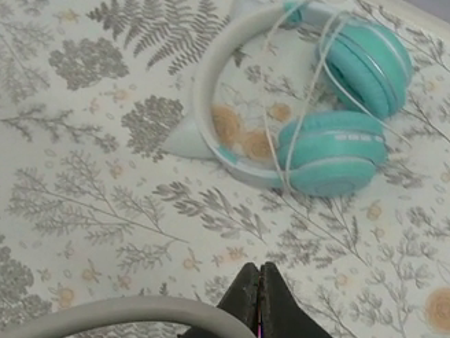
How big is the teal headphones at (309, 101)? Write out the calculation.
Actual span: about 17.3 cm
Endpoints: (201, 63), (383, 128)
Span in the image = sqrt((383 - 201)^2 + (128 - 63)^2) = 193 px
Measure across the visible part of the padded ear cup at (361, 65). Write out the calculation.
Actual span: about 7.0 cm
Endpoints: (328, 54), (409, 82)
Span in the image = sqrt((409 - 328)^2 + (82 - 54)^2) = 86 px
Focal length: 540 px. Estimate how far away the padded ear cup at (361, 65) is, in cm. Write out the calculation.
Distance = focal length * actual span / span in the image = 540 * 7.0 / 86 = 44.0 cm
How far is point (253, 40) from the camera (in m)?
0.517
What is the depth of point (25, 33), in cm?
51.3
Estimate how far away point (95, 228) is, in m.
0.480
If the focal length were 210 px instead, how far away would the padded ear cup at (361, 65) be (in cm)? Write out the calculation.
Distance = focal length * actual span / span in the image = 210 * 7.0 / 86 = 17.1 cm
